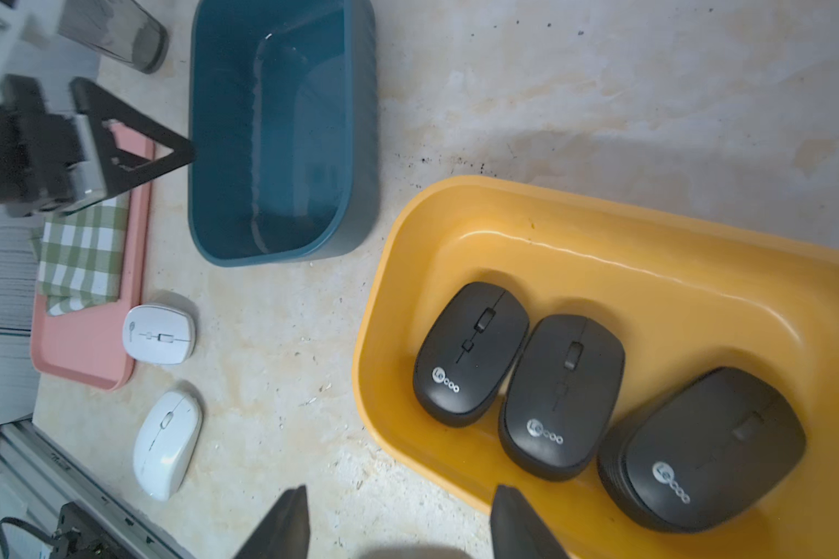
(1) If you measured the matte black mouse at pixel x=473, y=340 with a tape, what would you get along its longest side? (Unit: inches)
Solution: 3.6 inches
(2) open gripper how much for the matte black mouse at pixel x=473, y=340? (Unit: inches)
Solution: 2.2 inches
